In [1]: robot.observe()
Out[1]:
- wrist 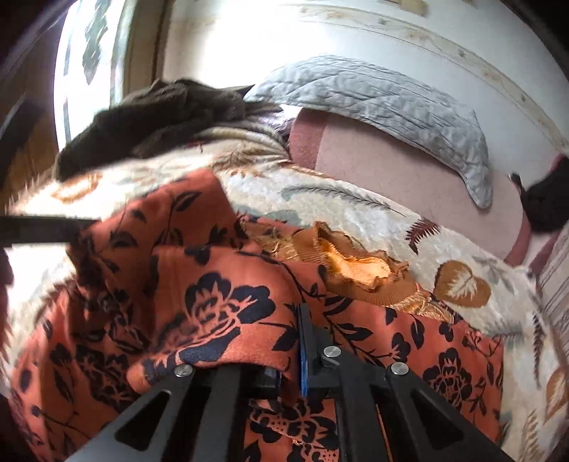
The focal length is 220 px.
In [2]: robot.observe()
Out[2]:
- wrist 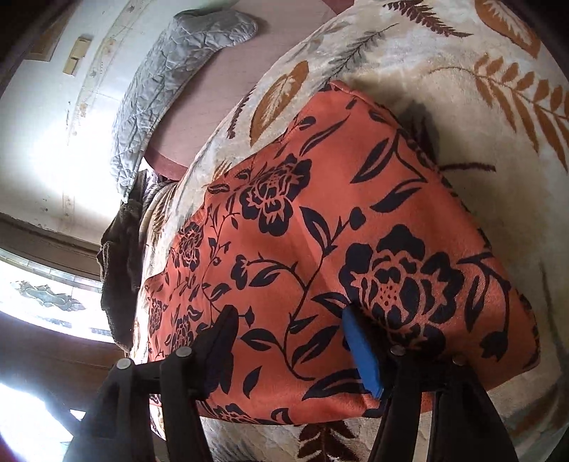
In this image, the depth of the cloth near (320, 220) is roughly 126 millimetres.
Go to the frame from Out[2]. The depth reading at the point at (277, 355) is 124 millimetres.
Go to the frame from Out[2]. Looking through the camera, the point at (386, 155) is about 98 millimetres away.
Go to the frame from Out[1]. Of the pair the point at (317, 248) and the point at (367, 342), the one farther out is the point at (317, 248).
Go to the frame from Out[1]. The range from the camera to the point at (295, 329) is 95 millimetres.
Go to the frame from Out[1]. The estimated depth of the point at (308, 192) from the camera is 372 millimetres.
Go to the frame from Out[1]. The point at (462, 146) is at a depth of 322 millimetres.
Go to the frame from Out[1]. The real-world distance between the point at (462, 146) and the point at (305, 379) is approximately 527 millimetres.
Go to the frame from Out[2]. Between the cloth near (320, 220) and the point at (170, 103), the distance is 530 millimetres.
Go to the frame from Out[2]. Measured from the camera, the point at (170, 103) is 387 millimetres away.
